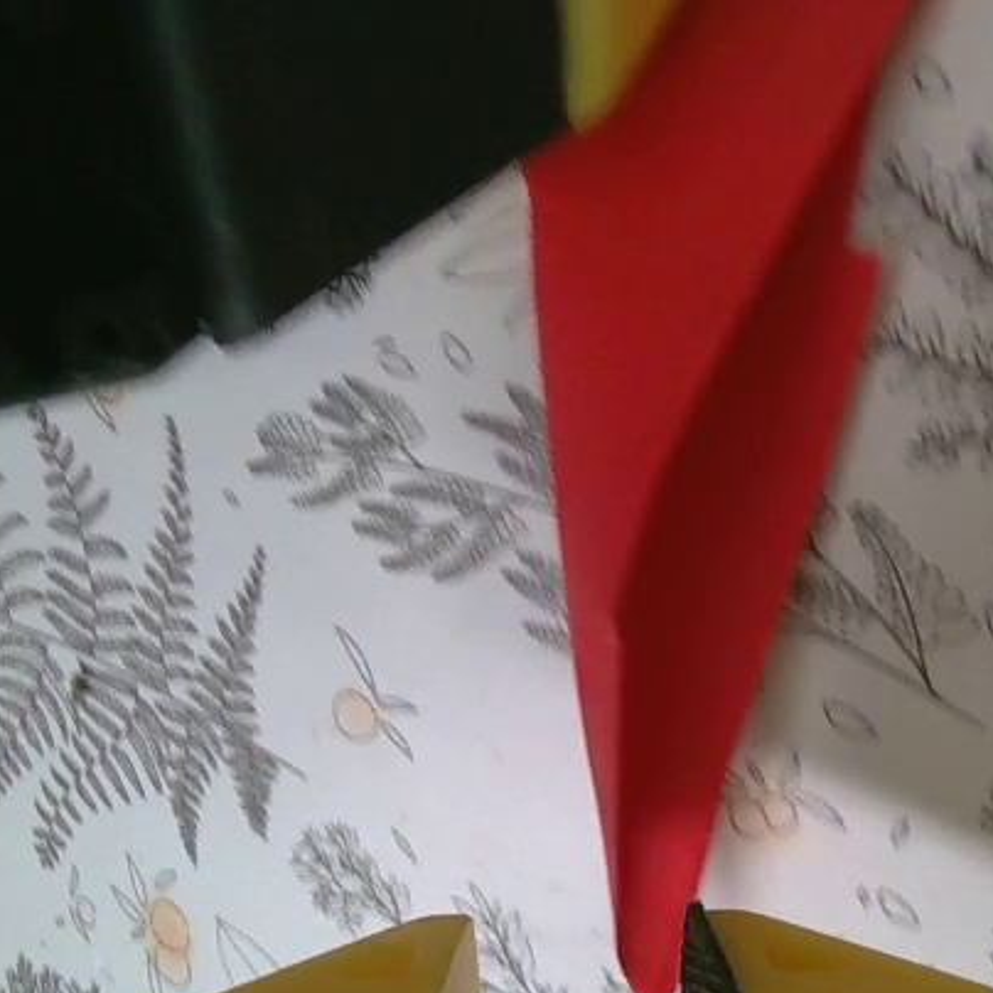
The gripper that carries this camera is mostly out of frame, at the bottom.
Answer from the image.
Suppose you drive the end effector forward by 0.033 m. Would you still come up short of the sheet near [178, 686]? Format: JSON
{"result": true}
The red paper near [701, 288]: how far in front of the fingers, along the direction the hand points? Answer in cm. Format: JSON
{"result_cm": 4.1}
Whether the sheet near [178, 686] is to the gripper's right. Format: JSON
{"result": false}
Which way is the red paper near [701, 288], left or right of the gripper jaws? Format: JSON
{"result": "right"}
